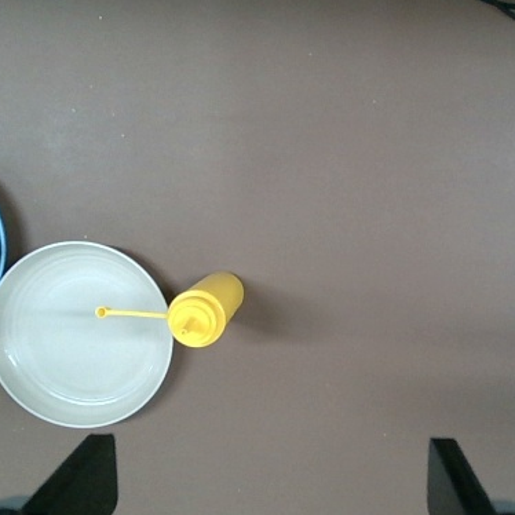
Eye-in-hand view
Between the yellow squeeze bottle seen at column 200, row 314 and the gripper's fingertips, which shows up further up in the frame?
the yellow squeeze bottle seen at column 200, row 314

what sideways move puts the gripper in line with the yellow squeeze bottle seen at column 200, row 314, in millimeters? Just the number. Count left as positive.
76

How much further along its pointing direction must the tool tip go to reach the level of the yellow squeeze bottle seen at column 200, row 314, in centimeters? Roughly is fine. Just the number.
26

